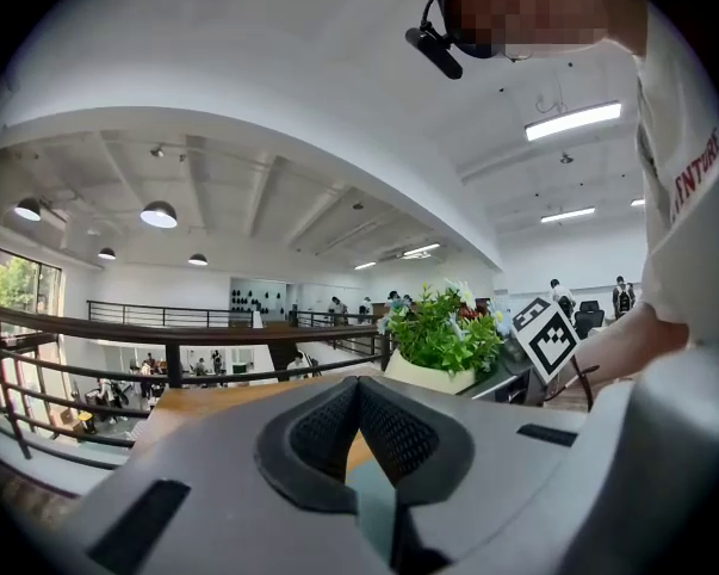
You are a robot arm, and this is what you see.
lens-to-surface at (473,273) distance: 5.0m.
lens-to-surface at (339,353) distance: 4.2m.
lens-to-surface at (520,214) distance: 3.5m.
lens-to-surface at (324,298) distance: 6.0m.
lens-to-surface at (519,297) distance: 4.0m.
